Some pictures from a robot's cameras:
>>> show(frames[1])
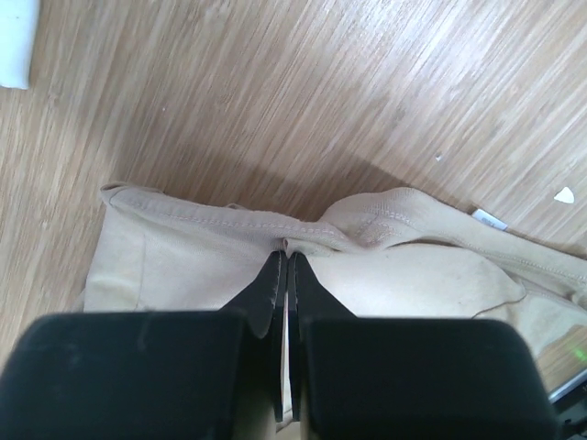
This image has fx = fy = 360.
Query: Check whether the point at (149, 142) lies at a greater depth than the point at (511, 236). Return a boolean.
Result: False
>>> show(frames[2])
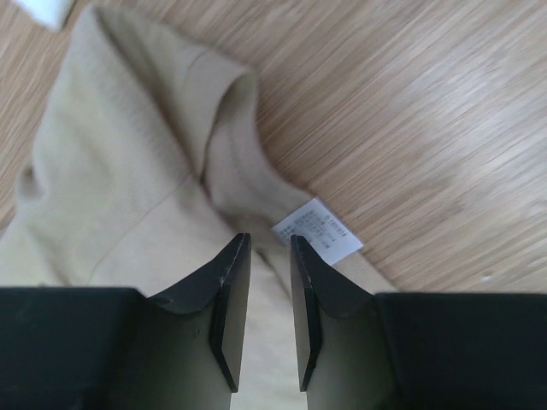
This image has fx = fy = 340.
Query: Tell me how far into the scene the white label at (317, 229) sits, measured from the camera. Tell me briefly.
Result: The white label at (317, 229) sits about 15.1 centimeters away.
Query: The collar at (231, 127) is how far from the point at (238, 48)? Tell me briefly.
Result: Roughly 3.1 centimeters.
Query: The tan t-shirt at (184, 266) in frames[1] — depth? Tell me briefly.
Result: It's roughly 22.5 centimeters from the lens.
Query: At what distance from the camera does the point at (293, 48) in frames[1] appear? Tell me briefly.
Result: Looks like 17.2 centimeters.
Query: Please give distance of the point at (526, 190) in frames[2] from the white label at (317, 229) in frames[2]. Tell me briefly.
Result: Estimated: 8.3 centimeters.
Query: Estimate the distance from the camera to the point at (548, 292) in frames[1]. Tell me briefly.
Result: Roughly 25.0 centimeters from the viewpoint.
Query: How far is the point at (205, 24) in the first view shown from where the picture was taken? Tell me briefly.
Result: Approximately 16.5 centimeters.
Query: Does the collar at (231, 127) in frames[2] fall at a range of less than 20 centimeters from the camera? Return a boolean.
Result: True
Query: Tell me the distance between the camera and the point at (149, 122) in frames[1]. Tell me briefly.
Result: Approximately 18.5 centimeters.
